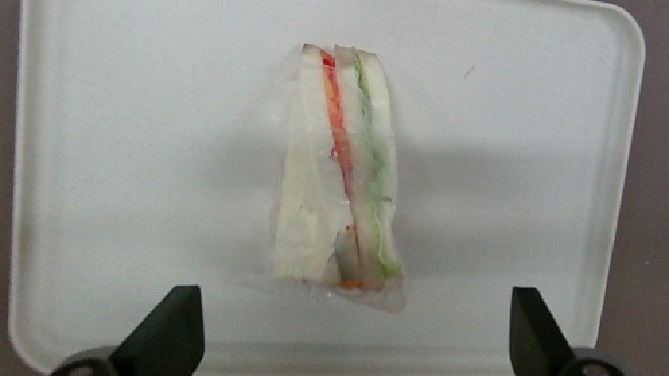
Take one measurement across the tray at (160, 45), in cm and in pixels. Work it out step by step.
Actual size ≈ 37.1 cm
Edge pixels: (16, 145), (625, 167)
Size in pixels = √((625 - 16)² + (167 - 145)²) = 609 px
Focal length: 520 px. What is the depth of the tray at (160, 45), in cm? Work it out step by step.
Distance = focal length × actual size / size in pixels = 520 × 37.1 / 609 = 31.7 cm
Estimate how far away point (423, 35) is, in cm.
31.9
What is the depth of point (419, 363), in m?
0.346
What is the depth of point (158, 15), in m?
0.293
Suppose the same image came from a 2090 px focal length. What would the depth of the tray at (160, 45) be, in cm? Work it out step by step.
Distance = focal length × actual size / size in pixels = 2090 × 37.1 / 609 = 127.3 cm
